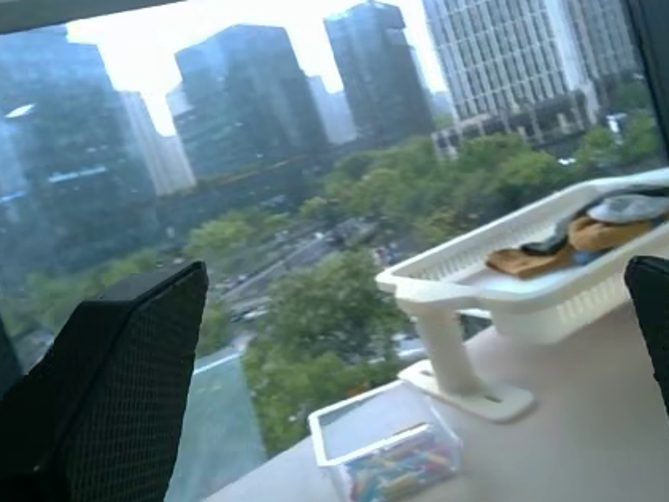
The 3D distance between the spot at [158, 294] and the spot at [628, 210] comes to 580 millimetres.
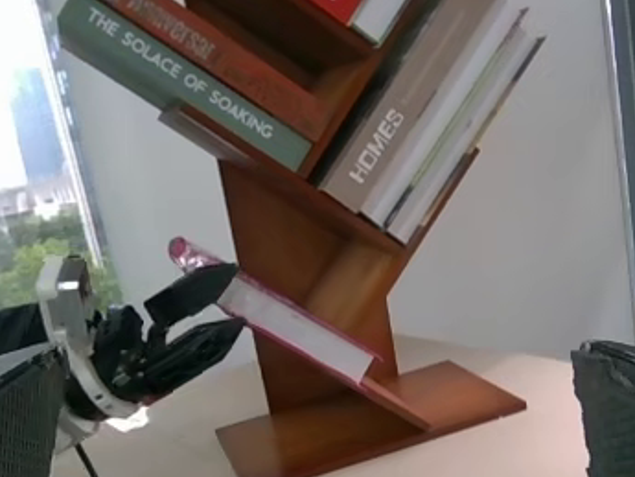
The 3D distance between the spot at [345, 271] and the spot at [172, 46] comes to 294 millimetres.
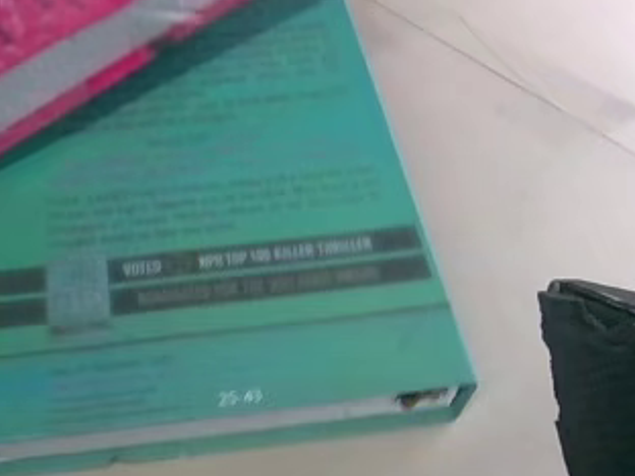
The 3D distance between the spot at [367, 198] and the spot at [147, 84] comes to 108 millimetres.
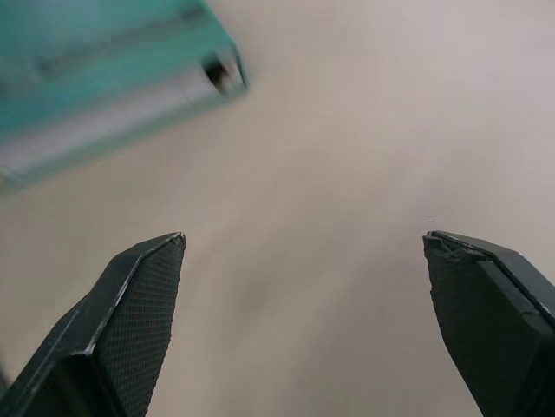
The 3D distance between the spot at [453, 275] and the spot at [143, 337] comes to 73 millimetres.
